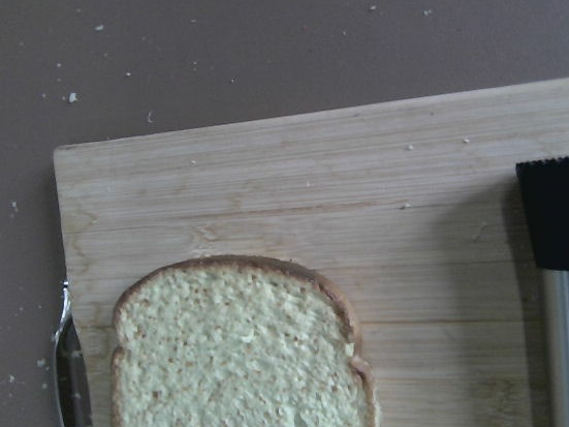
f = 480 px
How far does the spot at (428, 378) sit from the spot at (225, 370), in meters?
0.080
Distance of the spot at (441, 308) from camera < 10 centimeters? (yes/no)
No.
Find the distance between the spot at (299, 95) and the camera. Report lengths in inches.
8.4
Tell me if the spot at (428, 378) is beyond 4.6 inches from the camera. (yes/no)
Yes.
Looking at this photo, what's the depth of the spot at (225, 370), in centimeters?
19.0
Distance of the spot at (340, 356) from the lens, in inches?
7.0
